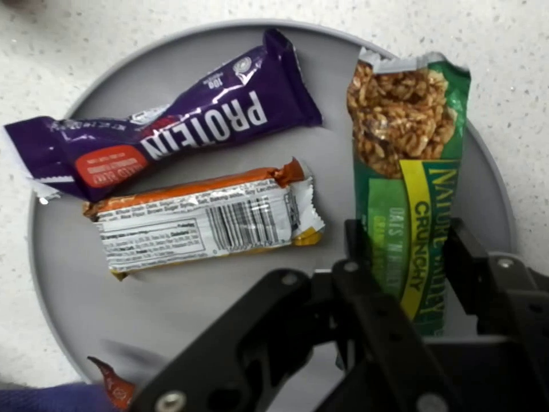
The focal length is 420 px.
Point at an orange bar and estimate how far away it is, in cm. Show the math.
Pixel: (205, 226)
Opposite edges: (102, 244), (313, 199)
Size in the image = √((313 - 102)² + (244 - 199)²) = 216 px
Actual size ≈ 11.1 cm
Depth = focal length × actual size / size in the image = 420 × 11.1 / 216 = 21.6 cm
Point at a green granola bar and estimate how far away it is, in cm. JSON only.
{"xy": [407, 123], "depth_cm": 14.2}
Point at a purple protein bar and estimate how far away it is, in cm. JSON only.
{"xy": [205, 123], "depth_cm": 19.2}
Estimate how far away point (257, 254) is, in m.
0.240
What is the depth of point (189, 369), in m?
0.086
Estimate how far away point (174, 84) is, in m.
0.210
